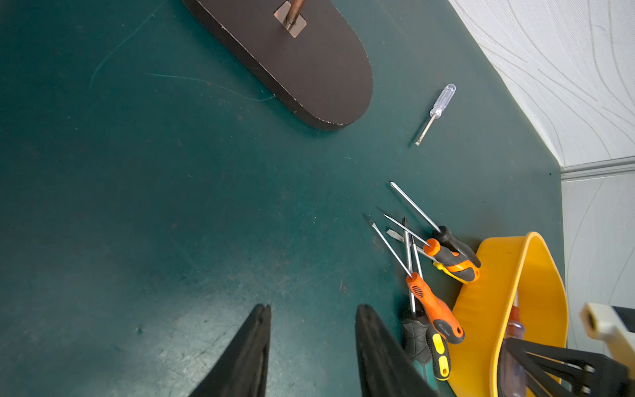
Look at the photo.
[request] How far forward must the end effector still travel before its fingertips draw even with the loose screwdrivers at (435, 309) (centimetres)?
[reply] Close to 9.5 centimetres.
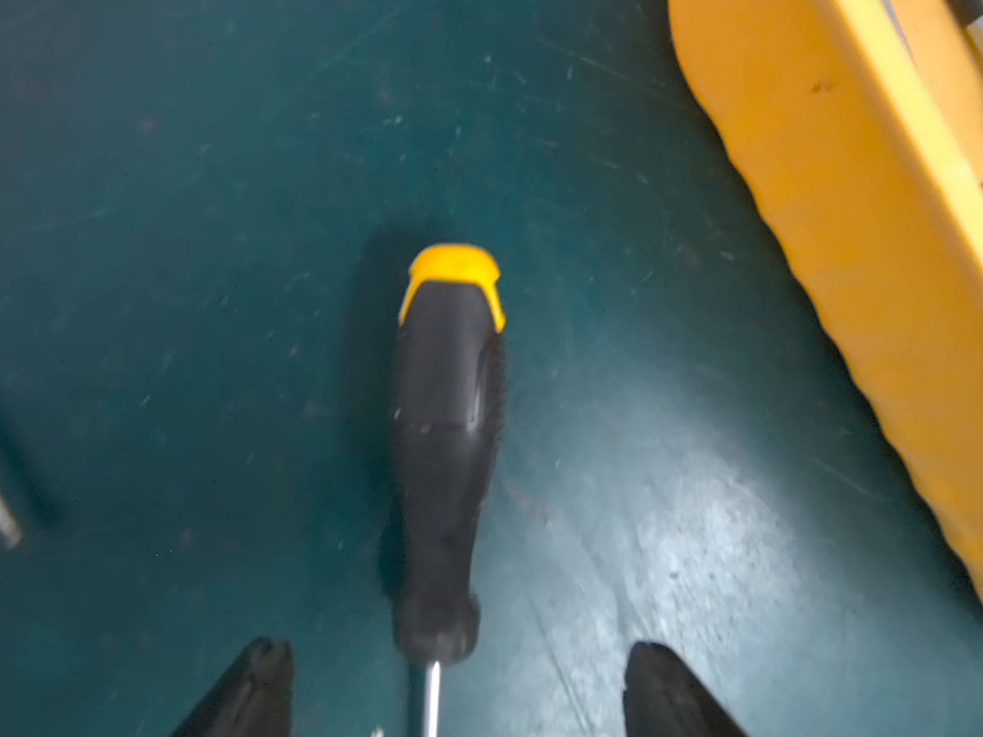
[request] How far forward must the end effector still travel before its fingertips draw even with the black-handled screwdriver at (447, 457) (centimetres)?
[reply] Close to 4.0 centimetres.
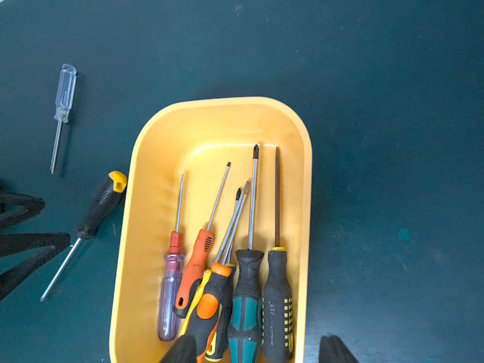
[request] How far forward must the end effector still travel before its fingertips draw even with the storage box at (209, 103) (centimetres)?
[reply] Close to 18.3 centimetres.
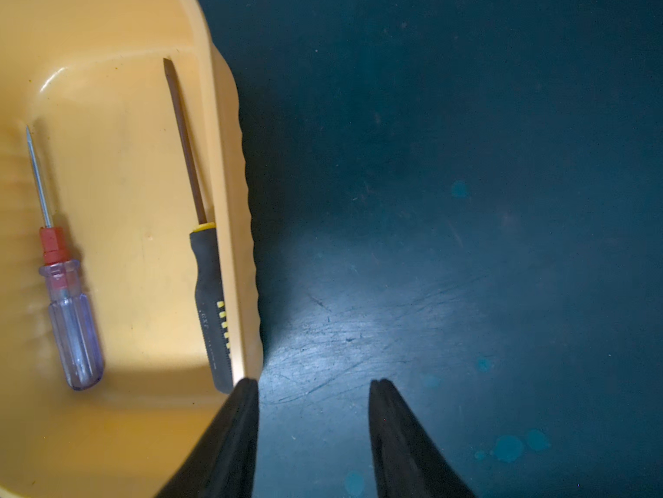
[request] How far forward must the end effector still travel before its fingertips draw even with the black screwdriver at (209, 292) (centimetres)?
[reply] Close to 8.0 centimetres.
